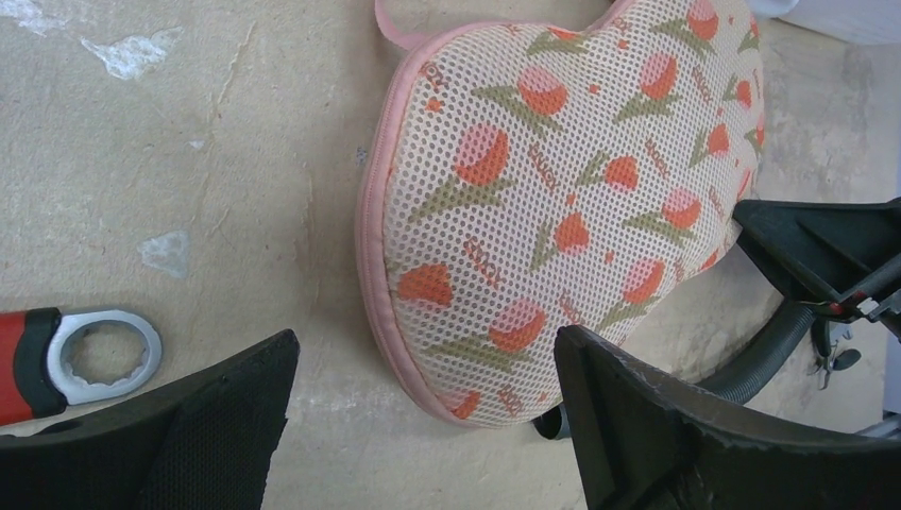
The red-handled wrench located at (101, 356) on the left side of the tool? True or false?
true

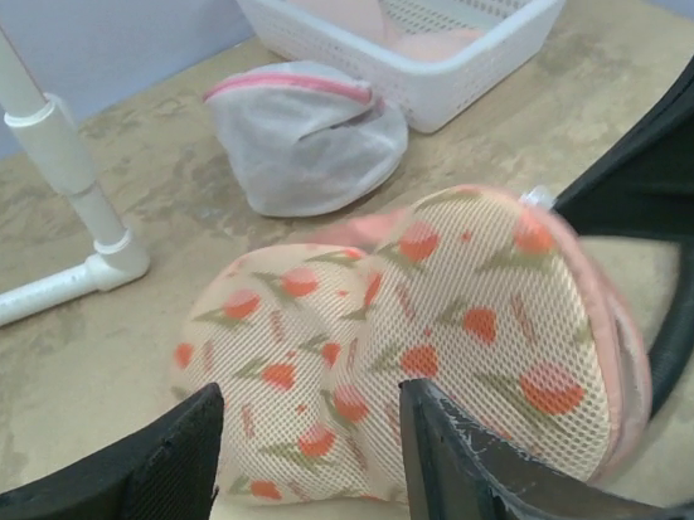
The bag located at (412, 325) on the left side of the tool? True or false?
false

